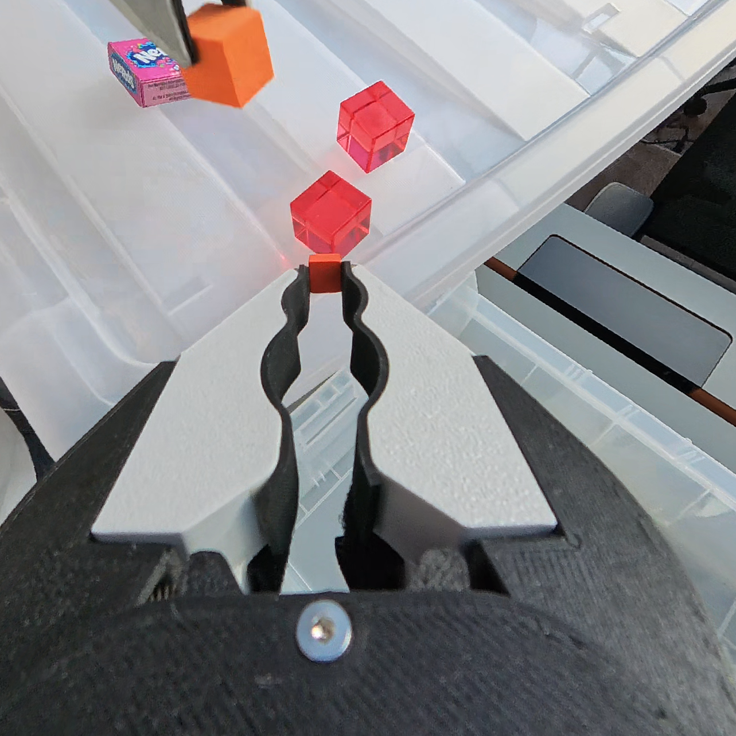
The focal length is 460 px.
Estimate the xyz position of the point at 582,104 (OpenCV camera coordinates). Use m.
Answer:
(0.109, -0.137, 0.229)

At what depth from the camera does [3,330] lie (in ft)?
0.551

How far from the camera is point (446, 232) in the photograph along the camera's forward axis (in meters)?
0.198

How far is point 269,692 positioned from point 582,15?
13.29 inches

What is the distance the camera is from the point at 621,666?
0.187 feet

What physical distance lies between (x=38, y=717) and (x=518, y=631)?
49mm

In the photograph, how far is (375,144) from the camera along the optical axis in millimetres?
193

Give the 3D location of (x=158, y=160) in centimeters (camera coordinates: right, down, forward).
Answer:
(-10.1, -10.1, 20.2)

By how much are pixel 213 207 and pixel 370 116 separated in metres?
0.082

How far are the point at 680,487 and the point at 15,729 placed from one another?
58.7 cm

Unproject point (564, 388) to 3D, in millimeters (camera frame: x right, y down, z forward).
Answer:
(216, 14, 545)

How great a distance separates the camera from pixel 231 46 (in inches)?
5.80

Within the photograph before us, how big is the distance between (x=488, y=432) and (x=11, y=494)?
17.08 inches

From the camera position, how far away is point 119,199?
0.195 metres

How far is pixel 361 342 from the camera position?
104mm

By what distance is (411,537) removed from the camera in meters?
0.074

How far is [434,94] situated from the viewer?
231 mm
